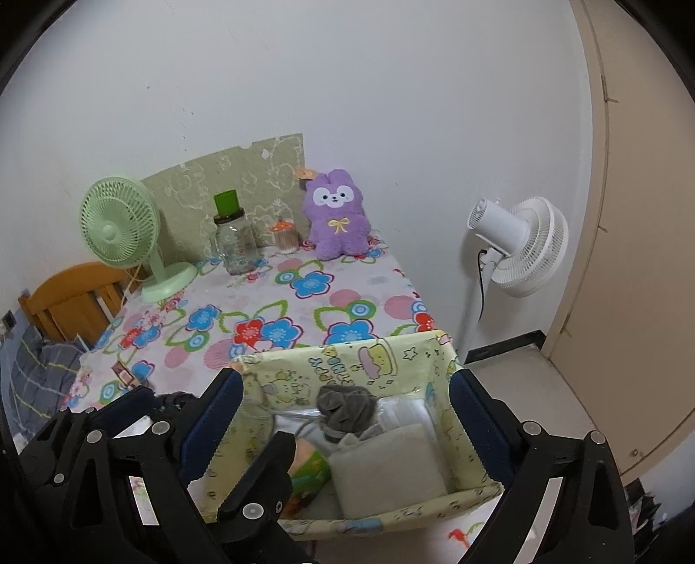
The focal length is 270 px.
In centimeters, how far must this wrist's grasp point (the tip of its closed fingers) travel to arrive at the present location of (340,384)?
12.7

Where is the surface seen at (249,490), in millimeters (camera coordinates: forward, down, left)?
(70, 66, 33)

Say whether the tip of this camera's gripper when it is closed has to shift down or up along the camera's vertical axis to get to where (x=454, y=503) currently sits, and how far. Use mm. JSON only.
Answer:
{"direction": "down", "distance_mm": 82}

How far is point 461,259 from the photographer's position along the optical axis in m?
0.808

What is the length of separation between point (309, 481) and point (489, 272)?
675 millimetres

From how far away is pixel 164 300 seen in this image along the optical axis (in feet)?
1.734

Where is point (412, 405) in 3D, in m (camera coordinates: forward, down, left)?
(0.263, 0.115, -0.072)

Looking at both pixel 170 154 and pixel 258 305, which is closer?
pixel 258 305

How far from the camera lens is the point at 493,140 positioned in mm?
593

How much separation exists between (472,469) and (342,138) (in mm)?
671

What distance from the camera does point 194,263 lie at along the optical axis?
0.687 meters

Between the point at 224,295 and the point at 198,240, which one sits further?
the point at 198,240

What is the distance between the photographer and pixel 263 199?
630mm

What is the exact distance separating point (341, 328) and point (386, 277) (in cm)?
15.7

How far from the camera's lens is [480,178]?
0.658 m

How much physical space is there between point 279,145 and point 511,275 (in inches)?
26.08

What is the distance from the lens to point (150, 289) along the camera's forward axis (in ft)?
1.781

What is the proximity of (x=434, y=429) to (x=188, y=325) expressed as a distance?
0.442 metres

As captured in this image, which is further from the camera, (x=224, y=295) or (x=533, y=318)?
(x=533, y=318)

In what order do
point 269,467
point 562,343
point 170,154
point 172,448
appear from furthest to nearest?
point 562,343
point 170,154
point 269,467
point 172,448

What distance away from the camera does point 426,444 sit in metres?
0.187

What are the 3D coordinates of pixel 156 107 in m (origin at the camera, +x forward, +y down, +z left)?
(0.421, -0.486, 0.485)

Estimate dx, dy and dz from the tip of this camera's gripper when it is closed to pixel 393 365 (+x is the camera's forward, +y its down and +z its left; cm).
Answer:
(11.0, 2.7, -4.3)

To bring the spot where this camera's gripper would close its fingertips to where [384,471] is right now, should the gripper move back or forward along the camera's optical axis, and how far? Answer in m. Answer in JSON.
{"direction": "forward", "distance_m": 0.047}

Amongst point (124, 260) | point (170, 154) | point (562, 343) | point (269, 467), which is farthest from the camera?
point (562, 343)

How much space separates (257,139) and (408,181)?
40.2 cm

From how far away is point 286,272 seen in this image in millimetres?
558
